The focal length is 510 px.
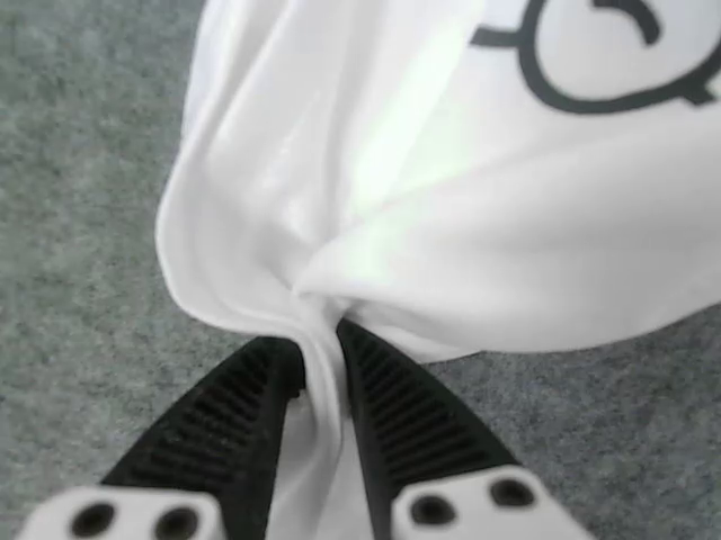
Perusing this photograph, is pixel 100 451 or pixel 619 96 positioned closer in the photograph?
pixel 619 96

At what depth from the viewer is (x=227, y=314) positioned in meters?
0.113

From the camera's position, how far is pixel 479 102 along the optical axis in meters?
0.101

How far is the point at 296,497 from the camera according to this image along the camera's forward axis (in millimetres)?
129

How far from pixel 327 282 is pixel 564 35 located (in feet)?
0.220

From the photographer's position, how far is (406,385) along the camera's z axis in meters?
0.102

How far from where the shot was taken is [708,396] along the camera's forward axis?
12.5 centimetres

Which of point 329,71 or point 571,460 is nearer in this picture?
point 329,71

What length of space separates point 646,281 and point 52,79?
0.425 feet

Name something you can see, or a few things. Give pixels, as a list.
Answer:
- white shirt (451, 203)

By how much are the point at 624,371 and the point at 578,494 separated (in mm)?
38

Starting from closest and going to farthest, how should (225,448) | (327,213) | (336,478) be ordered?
1. (225,448)
2. (327,213)
3. (336,478)

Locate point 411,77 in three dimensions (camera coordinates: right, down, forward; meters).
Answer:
(0.011, -0.036, 0.100)

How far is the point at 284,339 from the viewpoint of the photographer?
4.55 inches

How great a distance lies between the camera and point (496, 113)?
10.1 cm

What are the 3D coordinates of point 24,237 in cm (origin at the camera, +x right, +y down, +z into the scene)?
(-7.1, -0.5, 11.0)

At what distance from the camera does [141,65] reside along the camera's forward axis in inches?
3.90

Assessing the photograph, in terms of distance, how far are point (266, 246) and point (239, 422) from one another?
37mm
